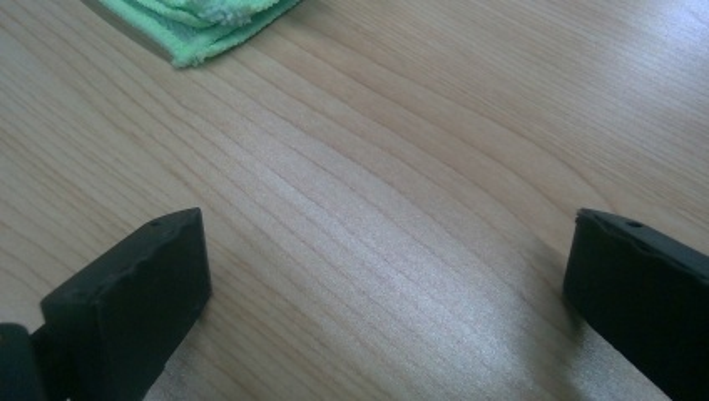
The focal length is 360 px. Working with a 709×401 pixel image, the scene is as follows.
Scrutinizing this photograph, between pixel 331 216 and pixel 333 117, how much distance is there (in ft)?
0.117

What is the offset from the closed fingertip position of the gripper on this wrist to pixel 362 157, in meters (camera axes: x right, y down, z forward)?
(-0.006, -0.020, 0.002)

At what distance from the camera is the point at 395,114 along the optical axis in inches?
4.78

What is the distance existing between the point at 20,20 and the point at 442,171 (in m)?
0.173

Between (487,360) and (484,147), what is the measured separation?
0.063m

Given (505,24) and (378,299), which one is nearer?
(378,299)

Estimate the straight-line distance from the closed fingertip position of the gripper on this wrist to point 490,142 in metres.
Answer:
0.043

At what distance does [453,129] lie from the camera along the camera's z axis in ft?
0.390

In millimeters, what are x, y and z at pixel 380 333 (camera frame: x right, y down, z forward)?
(7, 33, 91)

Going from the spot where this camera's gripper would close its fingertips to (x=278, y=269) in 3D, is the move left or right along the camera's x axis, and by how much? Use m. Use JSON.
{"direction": "left", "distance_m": 0.029}

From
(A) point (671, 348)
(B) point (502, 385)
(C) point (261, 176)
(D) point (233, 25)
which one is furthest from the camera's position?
(D) point (233, 25)

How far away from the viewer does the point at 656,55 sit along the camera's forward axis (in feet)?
0.439

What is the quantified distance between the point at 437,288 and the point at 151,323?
0.217ft

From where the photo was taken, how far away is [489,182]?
110 mm

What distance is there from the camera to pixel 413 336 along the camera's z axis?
9.1cm

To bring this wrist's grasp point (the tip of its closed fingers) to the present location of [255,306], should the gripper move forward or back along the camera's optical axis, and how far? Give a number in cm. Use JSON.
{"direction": "back", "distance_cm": 1.8}

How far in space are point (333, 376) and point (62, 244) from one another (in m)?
0.084

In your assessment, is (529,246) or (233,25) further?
(233,25)

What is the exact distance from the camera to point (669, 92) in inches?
4.95

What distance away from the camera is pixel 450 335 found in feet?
0.298

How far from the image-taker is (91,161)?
0.114 meters

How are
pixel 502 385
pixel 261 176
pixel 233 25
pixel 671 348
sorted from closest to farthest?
1. pixel 671 348
2. pixel 502 385
3. pixel 261 176
4. pixel 233 25

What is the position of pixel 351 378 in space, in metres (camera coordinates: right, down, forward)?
(0.000, 0.043, 0.087)

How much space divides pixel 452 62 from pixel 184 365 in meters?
0.127

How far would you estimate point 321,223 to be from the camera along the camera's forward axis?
0.104 m

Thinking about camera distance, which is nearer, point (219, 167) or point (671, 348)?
point (671, 348)

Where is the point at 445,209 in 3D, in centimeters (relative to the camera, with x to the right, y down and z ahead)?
(2.7, 0.3, 10.6)
